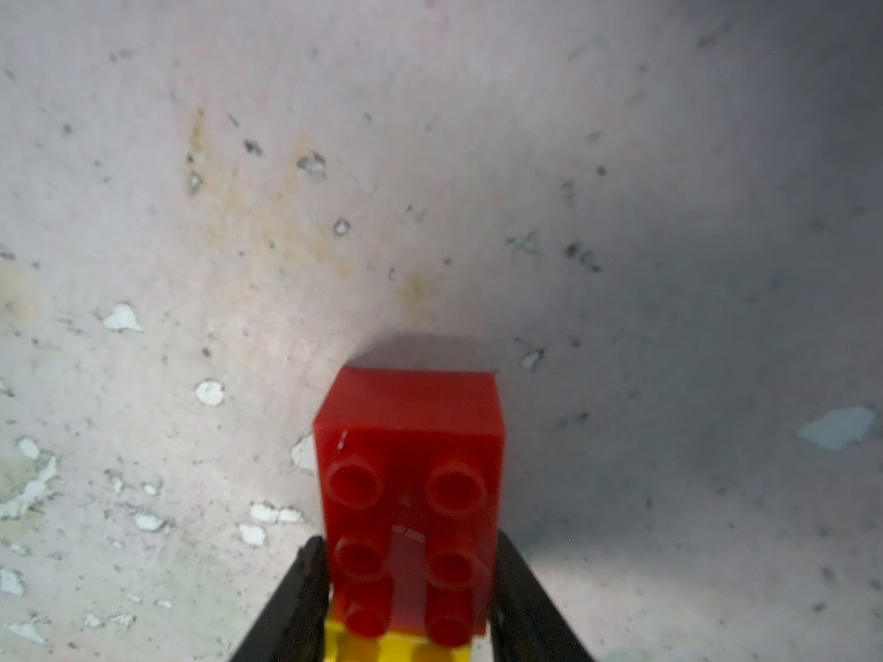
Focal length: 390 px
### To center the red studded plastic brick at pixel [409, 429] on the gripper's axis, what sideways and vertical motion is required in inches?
0.1 to the right, 1.8 up

